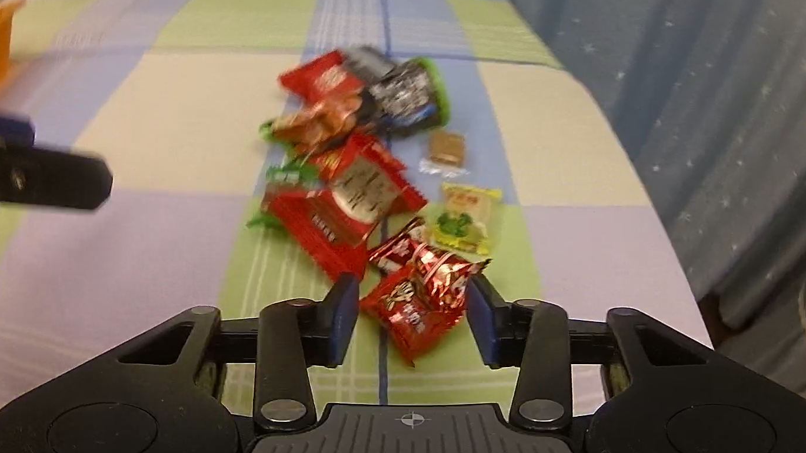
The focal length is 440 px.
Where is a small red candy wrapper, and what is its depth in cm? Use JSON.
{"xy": [398, 303], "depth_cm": 17.6}
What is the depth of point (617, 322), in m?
0.082
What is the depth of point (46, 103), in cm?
26.5
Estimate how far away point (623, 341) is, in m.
0.073
